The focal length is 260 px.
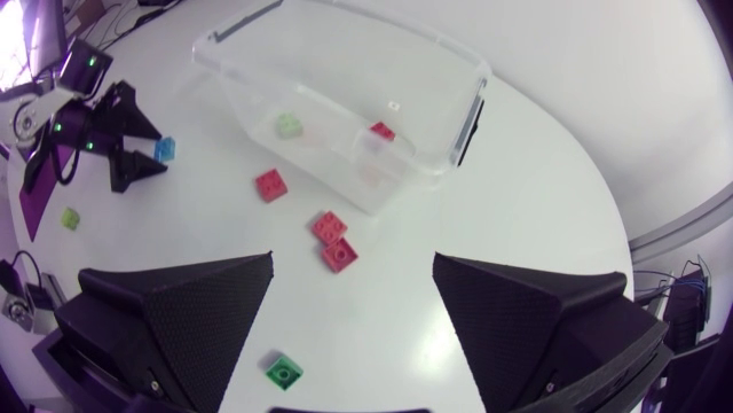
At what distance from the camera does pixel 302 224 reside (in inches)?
12.81

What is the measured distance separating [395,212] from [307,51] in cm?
27.5

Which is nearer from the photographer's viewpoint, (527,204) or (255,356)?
(255,356)

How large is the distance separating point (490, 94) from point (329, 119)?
465mm

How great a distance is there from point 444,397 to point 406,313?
0.461ft

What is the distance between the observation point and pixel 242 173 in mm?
341

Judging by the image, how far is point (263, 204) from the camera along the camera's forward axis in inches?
12.93

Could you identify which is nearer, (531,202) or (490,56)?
(531,202)

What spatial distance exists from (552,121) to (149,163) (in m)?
0.818

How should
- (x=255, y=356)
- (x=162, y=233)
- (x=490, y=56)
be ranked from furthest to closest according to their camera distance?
(x=490, y=56)
(x=162, y=233)
(x=255, y=356)

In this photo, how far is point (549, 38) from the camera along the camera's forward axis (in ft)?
1.211

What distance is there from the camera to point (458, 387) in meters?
0.260

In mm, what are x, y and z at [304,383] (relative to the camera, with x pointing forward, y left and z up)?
(246, 62, -227)

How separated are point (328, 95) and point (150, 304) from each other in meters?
0.413

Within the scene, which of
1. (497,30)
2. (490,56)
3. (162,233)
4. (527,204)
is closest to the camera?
(162,233)

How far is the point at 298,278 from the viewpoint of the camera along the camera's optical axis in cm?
29.8

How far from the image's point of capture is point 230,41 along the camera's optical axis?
240mm

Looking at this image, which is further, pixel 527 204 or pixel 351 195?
pixel 527 204

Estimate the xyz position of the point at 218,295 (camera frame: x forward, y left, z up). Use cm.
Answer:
(6.3, 3.9, -2.9)

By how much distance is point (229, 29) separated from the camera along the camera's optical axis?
0.748ft

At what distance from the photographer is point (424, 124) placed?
0.350 meters

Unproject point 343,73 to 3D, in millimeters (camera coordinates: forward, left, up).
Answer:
(356, 19, 176)

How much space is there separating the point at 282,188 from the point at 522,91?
603 millimetres
